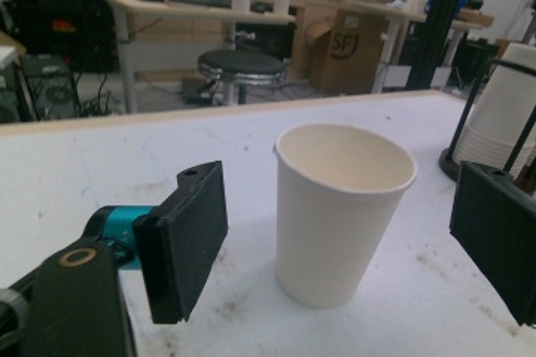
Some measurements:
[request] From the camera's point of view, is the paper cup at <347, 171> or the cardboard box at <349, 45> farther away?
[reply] the cardboard box
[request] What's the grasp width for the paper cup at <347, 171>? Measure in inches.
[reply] ~2.3 inches
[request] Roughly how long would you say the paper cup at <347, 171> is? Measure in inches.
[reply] ~4.1 inches
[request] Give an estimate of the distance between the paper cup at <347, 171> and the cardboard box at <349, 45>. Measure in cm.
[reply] ~262.7 centimeters
